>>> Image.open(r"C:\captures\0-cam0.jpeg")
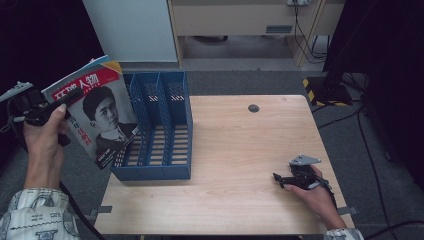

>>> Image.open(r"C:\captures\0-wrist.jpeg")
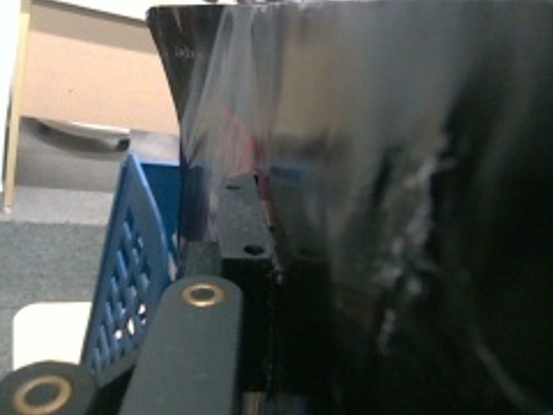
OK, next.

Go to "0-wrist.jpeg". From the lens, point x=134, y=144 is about 2.10 metres away.
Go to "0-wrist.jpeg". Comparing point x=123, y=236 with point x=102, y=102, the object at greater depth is point x=102, y=102.
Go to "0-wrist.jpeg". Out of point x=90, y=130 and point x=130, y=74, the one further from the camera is point x=90, y=130.
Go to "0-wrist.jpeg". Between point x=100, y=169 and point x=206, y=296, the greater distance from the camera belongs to point x=100, y=169.
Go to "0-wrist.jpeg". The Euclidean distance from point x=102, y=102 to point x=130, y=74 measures 0.12 metres.
